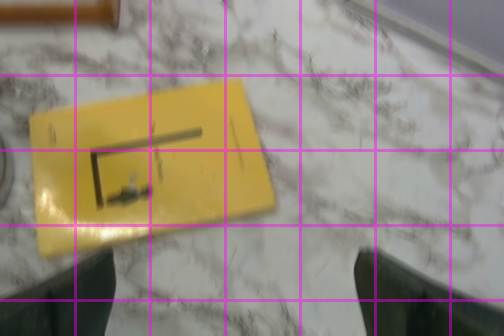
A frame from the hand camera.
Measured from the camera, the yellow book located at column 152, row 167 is 16 inches away.
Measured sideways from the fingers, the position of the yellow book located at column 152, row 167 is 3 inches left.
